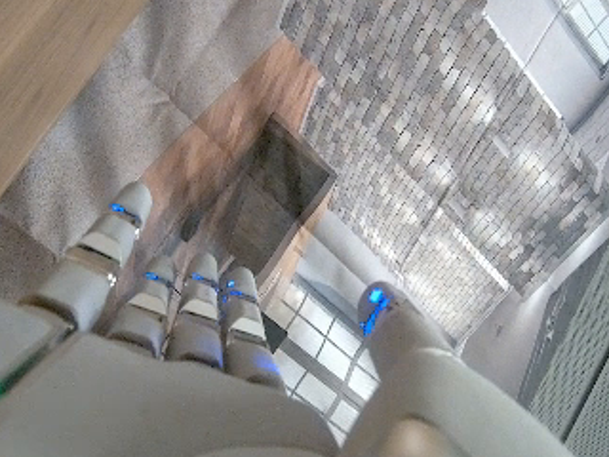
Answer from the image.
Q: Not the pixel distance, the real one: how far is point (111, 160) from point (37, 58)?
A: The distance of point (111, 160) from point (37, 58) is about 16.1 centimeters.
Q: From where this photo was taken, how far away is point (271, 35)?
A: Along the camera's viewing axis, point (271, 35) is 57.1 centimeters out.
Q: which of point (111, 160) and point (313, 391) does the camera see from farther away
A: Between point (313, 391) and point (111, 160), the one that lies farther from the camera is point (313, 391).
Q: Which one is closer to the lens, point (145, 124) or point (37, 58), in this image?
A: Comparing point (145, 124) and point (37, 58), the smaller distance from the camera belongs to point (37, 58).
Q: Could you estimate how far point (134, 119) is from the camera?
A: The depth at point (134, 119) is 50.5 centimeters.
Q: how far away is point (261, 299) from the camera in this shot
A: Point (261, 299) lies at roughly 56.0 centimeters from the camera.
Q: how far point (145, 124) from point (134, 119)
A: The distance of point (145, 124) from point (134, 119) is about 1.4 centimeters.
